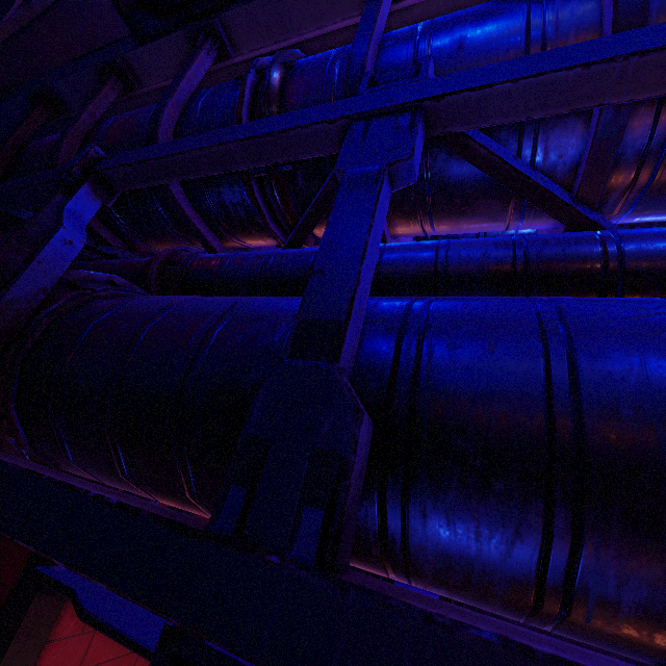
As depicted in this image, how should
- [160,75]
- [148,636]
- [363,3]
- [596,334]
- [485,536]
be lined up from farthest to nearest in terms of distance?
[160,75], [148,636], [363,3], [596,334], [485,536]

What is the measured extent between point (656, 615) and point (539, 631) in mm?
7397

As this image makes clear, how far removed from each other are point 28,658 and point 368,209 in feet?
23.4

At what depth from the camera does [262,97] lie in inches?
110

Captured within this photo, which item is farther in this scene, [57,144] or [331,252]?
[57,144]

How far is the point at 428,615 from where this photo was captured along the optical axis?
0.67 metres

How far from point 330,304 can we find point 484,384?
59 cm

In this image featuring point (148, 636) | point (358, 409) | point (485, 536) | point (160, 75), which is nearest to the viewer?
point (358, 409)

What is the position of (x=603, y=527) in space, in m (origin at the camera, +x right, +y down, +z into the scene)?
(0.75, 0.54, 0.93)

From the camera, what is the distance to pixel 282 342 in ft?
4.91

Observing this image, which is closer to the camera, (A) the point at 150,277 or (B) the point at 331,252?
(B) the point at 331,252

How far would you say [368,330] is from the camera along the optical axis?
1.42 meters

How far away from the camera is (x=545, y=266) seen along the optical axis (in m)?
2.11

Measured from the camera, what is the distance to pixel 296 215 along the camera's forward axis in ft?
10.5

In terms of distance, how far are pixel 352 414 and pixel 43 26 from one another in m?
10.4

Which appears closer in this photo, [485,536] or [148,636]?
[485,536]

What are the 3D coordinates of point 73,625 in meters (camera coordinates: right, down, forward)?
(-3.97, 4.48, 5.09)

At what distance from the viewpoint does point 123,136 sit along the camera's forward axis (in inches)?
142

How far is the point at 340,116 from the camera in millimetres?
1813

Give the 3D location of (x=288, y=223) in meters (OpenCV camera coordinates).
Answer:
(-0.43, -1.06, 3.21)

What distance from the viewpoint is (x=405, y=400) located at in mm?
1188

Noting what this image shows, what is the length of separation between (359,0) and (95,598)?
7139mm

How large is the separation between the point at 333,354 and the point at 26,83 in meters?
7.57
